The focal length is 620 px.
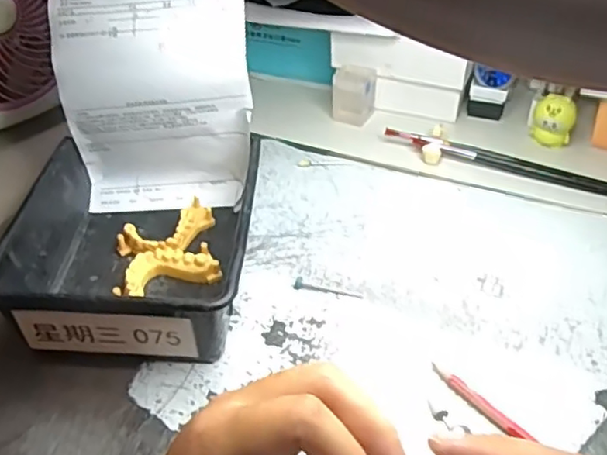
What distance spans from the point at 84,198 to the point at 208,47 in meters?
0.173

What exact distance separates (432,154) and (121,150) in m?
0.273

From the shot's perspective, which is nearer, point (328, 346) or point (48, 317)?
point (48, 317)

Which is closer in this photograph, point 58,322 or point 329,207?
point 58,322

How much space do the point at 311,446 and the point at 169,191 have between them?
1.072ft

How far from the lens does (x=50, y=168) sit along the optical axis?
1.478 feet

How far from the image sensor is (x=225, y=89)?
45.1 centimetres

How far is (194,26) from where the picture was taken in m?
0.438

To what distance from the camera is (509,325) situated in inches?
16.80

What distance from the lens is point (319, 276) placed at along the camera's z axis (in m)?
0.461

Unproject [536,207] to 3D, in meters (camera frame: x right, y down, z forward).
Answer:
(0.185, -0.018, 0.519)

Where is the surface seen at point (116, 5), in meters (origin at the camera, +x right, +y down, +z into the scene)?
(-0.140, -0.167, 0.439)

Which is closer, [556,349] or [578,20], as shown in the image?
[578,20]

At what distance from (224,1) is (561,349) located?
324 mm

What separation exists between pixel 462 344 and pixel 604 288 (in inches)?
4.52

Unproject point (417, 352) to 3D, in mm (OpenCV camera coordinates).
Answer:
(70, 77, 408)

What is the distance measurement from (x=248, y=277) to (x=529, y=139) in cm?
30.8

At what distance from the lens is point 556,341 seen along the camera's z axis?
418 millimetres

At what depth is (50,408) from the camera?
37.7 cm

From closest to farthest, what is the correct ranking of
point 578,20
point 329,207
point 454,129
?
1. point 578,20
2. point 329,207
3. point 454,129

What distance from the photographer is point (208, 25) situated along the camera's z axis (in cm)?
43.7

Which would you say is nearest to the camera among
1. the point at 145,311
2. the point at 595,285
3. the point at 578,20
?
the point at 578,20

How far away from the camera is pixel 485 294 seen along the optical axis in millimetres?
446
